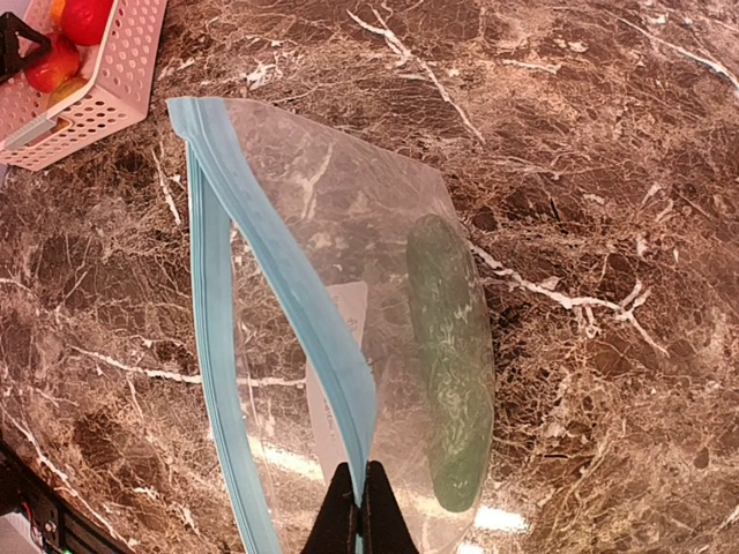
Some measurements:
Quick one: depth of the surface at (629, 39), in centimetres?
It's about 23.5 centimetres away.
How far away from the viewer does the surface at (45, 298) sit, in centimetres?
About 32.9 centimetres from the camera.
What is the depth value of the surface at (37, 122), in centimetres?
25.2 centimetres.
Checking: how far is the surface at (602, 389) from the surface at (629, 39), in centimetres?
Looks like 28.1 centimetres.
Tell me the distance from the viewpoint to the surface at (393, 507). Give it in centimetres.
Approximately 7.1 centimetres.
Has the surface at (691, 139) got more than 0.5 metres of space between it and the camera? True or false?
False
